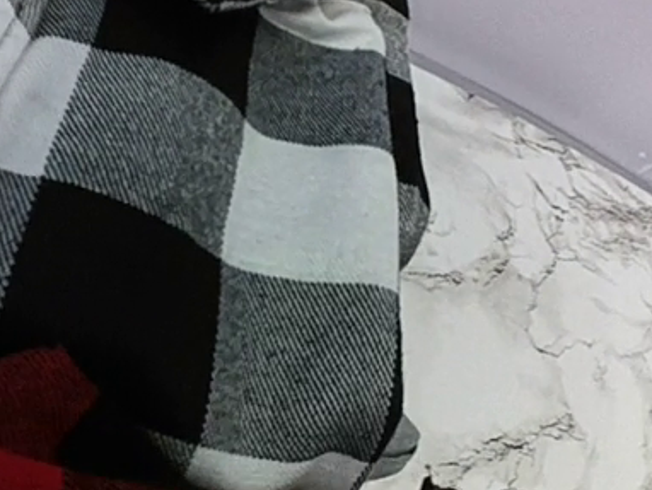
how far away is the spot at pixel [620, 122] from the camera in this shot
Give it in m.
0.372
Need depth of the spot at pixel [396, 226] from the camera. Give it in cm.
12.6
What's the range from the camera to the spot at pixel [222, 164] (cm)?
11.3
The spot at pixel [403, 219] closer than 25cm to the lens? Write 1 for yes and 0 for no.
1
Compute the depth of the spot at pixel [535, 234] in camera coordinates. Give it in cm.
30.4
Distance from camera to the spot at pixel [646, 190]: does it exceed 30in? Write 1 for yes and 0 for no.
0
